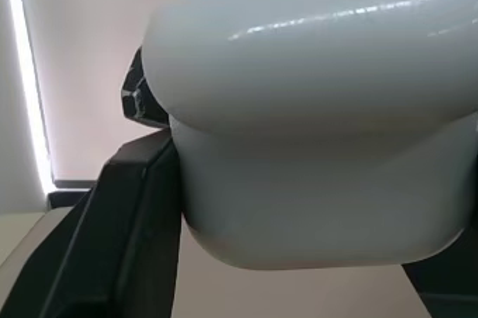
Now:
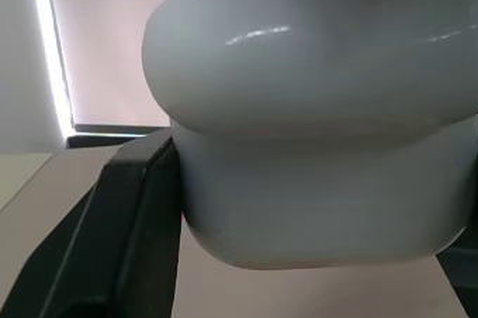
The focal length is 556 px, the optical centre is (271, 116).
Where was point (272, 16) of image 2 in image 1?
moved
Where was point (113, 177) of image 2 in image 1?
on the gripper
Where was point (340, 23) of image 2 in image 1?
moved
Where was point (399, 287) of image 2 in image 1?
out of view
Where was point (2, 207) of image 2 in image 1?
out of view
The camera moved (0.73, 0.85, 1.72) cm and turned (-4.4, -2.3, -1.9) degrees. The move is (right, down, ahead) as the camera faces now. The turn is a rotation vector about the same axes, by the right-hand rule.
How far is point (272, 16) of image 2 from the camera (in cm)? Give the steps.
Match in image 1: it moved, so can't triangulate
Depth by eye ≈ 7.4 cm
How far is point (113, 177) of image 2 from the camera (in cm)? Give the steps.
Match in image 1: it moves with the camera, so can't triangulate
Depth by eye ≈ 8.0 cm
